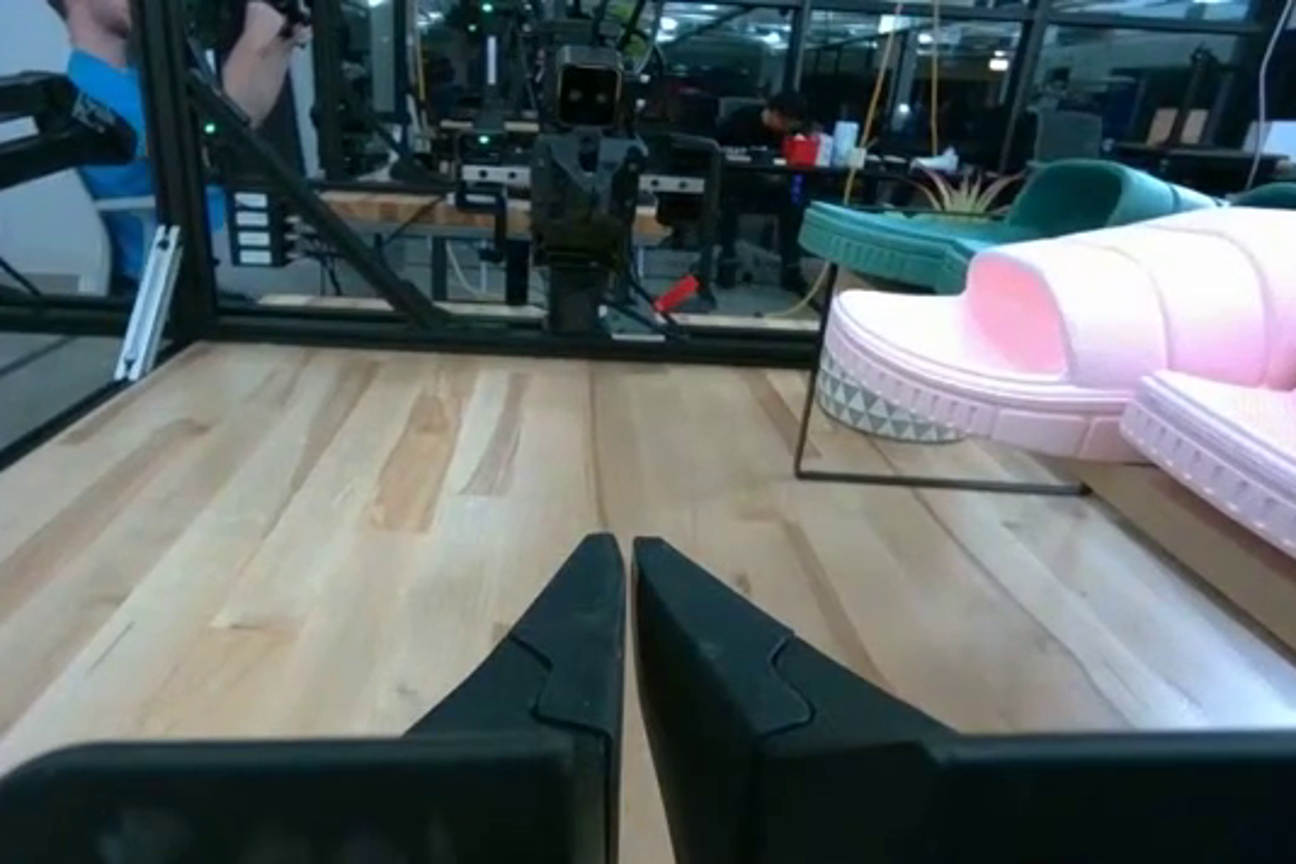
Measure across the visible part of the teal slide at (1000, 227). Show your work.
True size ~ 18.1 cm
Endpoints: (826, 259), (1196, 193)
Apparent size = sqrt((1196 - 826)**2 + (259 - 193)**2) = 376 px
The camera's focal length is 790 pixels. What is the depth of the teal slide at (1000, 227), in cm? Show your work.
Depth = focal length * true size / apparent size = 790 * 18.1 / 376 = 38.0 cm
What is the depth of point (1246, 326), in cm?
19.4
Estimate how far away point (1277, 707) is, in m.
0.346
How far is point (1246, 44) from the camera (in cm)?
348.6
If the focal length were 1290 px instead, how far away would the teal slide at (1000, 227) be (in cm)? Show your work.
Depth = focal length * true size / apparent size = 1290 * 18.1 / 376 = 62.1 cm
